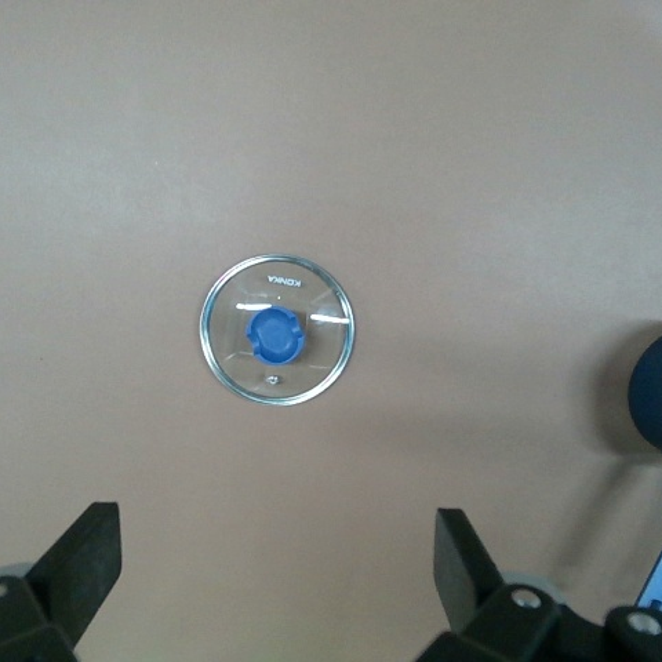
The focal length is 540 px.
Need the left-right offset of the blue knob @ (275, 334) wrt the fingertips. (Unit: inches)
=> Approximately 1.1 inches left.
vertical offset, wrist-cam image, gripper line to the blue knob @ (275, 334)
(Unit: inches)
=> Shift 1.2 inches up to line up.
Would the gripper still be short of the blue knob @ (275, 334) after advancing 25 inches in the direction it points?
=> No.
